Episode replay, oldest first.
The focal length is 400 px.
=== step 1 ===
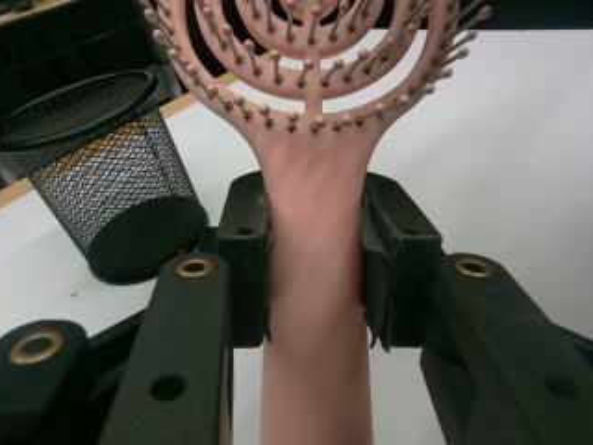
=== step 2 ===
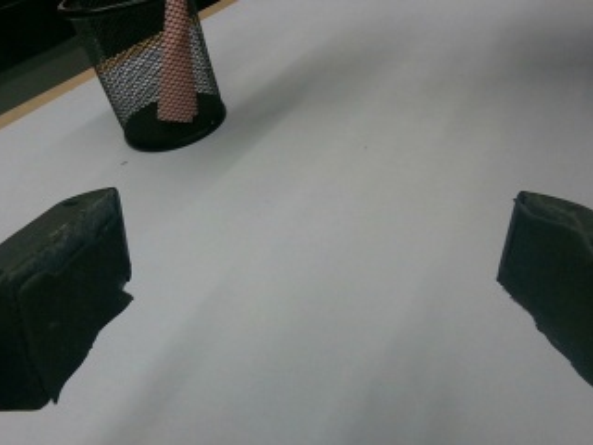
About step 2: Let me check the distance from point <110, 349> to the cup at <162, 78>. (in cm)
Around 17.9 cm
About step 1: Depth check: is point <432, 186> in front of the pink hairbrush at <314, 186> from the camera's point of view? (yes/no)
No
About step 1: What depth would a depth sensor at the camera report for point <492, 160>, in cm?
Around 27.1 cm
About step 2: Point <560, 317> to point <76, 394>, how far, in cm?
Around 17.1 cm
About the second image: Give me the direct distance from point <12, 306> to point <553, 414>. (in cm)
Around 15.3 cm
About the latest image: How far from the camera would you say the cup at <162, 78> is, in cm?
Around 26.7 cm
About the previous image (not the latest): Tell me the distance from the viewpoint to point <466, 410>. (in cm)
Around 6.7 cm
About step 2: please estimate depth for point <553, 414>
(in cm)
Around 13.1 cm
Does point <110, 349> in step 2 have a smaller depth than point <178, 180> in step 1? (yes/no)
Yes
